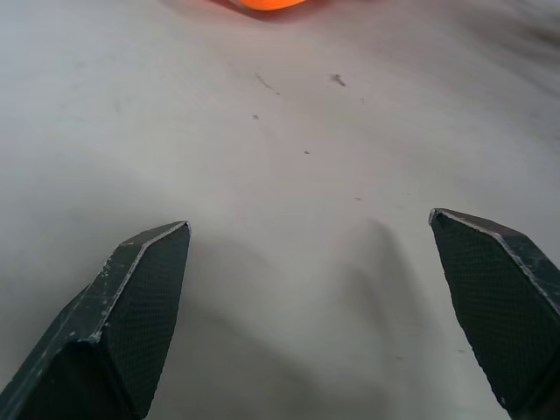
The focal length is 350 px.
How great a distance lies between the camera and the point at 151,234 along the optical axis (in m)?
0.084

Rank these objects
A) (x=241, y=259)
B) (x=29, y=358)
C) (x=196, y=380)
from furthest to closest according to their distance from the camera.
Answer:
(x=241, y=259), (x=196, y=380), (x=29, y=358)

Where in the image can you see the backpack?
(262, 4)

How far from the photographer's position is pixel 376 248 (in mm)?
116

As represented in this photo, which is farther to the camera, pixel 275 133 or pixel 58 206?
pixel 275 133

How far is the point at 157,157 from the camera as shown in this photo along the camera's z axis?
119 millimetres

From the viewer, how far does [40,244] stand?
0.308 ft

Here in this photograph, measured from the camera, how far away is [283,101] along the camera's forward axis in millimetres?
148

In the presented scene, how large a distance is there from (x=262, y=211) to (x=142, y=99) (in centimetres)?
6.7

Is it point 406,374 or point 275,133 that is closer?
point 406,374

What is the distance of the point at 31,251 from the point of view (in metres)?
0.092

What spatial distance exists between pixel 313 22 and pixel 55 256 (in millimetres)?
173

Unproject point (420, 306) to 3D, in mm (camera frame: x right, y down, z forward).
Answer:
(43, 30, 106)

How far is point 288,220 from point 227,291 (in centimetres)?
3.2

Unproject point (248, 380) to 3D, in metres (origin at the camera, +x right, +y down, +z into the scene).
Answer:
(-0.008, 0.042, 0.085)

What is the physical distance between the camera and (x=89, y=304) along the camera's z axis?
6.0cm

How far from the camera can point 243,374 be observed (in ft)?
0.280

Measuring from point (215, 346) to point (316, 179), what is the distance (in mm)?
67
